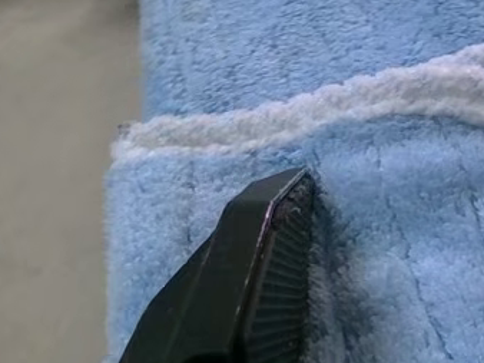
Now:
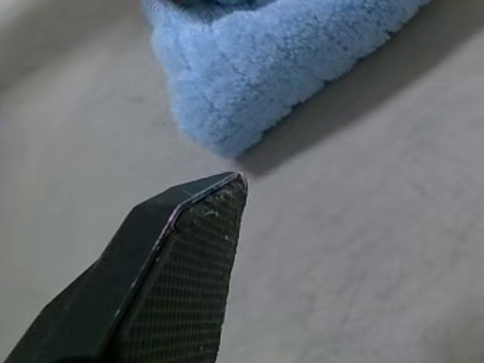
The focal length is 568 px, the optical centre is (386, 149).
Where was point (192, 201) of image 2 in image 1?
on the gripper
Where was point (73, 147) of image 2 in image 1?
out of view
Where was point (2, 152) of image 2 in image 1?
out of view
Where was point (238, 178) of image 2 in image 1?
on the gripper
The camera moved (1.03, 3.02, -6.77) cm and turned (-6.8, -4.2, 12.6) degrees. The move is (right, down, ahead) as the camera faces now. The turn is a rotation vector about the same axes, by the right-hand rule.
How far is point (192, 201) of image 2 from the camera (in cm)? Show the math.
Match in image 1: it moves with the camera, so can't triangulate
Estimated depth: about 8.0 cm
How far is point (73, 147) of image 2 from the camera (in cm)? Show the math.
Match in image 1: out of view, so can't triangulate
Estimated depth: about 22.3 cm
